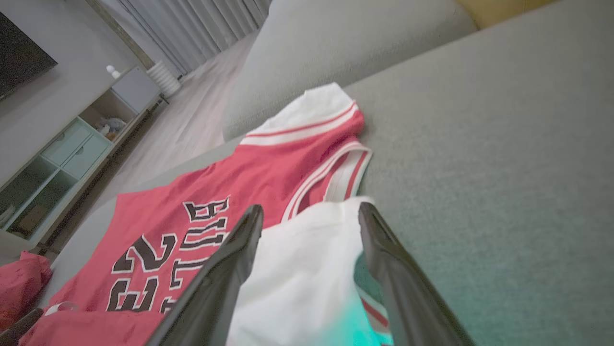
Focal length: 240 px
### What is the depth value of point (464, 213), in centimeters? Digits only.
13.7

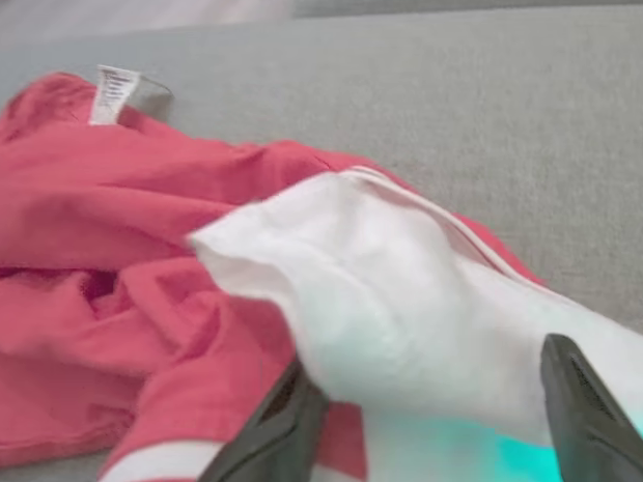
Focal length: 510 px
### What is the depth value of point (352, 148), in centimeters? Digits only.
25.3

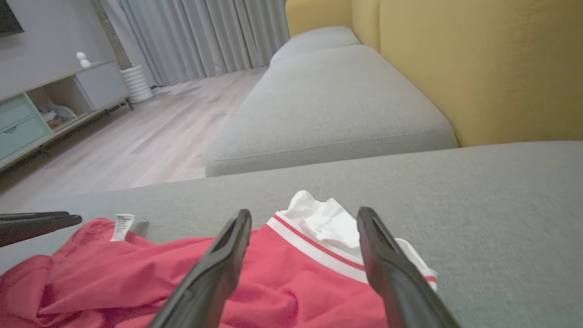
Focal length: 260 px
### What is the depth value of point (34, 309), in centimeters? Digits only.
21.2

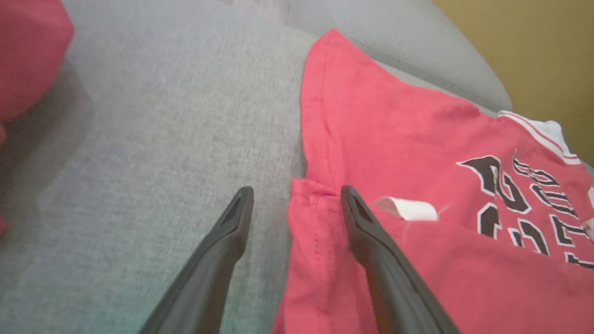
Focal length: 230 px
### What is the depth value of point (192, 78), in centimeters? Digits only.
14.8

